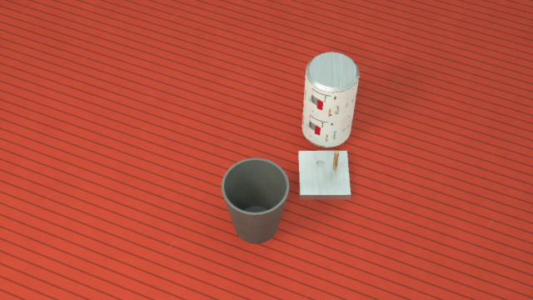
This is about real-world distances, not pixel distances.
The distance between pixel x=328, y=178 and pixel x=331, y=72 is 0.138 m.
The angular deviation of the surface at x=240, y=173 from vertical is 8°.
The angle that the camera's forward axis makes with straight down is 36°.
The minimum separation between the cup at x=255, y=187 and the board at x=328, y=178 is 0.037 m.
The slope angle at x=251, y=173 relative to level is 82°.
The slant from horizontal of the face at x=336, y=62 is 0°.
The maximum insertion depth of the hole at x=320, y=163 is 0.004 m.
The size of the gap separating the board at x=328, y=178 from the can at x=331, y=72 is 0.010 m.
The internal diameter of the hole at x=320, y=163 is 0.011 m.
